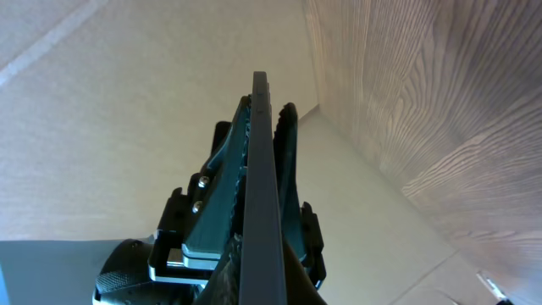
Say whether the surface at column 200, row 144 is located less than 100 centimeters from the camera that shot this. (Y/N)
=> Y
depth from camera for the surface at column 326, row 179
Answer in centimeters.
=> 90.6
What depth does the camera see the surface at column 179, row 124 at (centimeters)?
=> 58.4
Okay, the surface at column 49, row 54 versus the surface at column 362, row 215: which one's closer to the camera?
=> surface at column 49, row 54
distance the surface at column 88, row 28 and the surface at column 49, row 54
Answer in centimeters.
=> 5.7
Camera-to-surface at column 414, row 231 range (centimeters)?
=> 82.0
